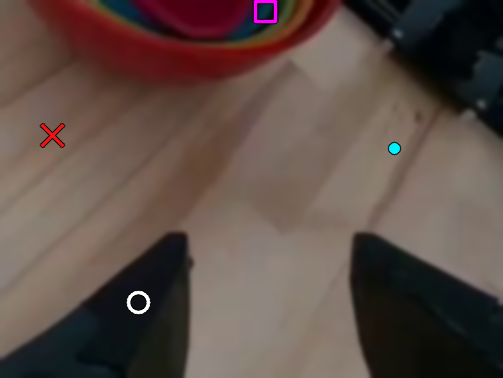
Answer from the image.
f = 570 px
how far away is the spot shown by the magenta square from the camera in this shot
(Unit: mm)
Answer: 411 millimetres.
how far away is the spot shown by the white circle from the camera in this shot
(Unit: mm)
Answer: 75 millimetres.
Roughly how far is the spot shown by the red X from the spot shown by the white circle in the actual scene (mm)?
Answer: 340 millimetres.
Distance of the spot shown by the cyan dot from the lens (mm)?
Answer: 521 millimetres.
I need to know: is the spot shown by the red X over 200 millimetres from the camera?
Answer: Yes.
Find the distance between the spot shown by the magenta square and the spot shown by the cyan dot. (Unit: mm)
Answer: 188 millimetres.
